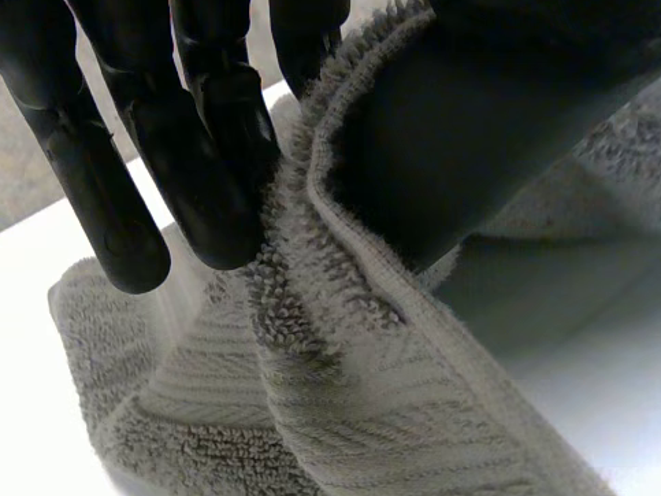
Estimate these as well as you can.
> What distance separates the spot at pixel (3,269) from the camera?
0.490 m.
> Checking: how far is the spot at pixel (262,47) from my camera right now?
0.667 m.
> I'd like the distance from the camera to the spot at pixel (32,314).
0.403 m.
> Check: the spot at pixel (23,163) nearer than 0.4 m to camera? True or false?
False.
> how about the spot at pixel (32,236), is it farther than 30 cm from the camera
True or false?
True.
